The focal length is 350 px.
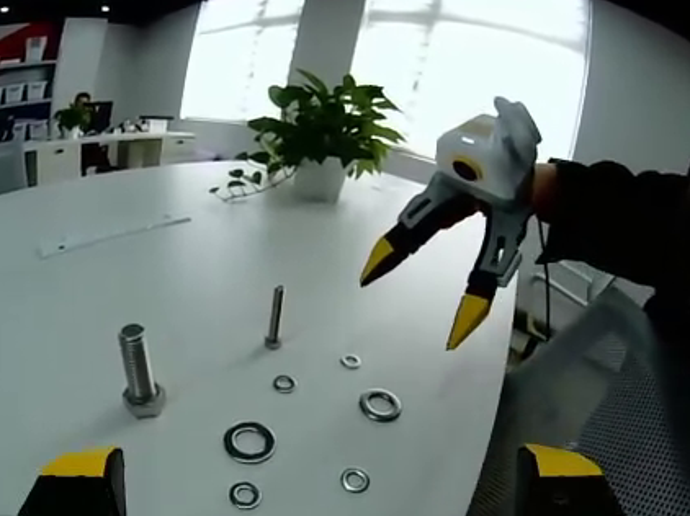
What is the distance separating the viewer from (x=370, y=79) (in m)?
2.531

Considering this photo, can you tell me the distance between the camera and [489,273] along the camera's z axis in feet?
0.882

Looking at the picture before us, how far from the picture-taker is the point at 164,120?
309.0cm

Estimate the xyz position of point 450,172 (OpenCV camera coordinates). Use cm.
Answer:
(8.9, -7.3, 27.6)

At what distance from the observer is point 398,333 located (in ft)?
1.263

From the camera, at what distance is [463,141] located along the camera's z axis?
24.3 cm

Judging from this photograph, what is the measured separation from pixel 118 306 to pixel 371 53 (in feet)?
9.202

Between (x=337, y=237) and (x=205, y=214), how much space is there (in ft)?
0.880

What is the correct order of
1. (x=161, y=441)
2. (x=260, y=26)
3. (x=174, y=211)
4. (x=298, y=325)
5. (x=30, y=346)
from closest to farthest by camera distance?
(x=161, y=441) → (x=30, y=346) → (x=298, y=325) → (x=174, y=211) → (x=260, y=26)

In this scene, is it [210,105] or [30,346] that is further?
[210,105]

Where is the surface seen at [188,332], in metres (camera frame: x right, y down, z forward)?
(-0.148, 0.069, 0.300)

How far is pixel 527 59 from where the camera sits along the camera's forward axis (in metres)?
1.895

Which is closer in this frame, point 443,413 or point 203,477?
point 203,477

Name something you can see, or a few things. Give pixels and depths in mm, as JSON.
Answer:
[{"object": "large bolt", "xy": [139, 369], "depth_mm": 188}, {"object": "small bolt", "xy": [277, 317], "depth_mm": 301}]

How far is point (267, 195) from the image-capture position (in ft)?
2.965

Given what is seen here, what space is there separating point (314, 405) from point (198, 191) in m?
0.725

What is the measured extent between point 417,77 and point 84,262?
257.2 cm

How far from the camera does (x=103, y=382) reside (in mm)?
210
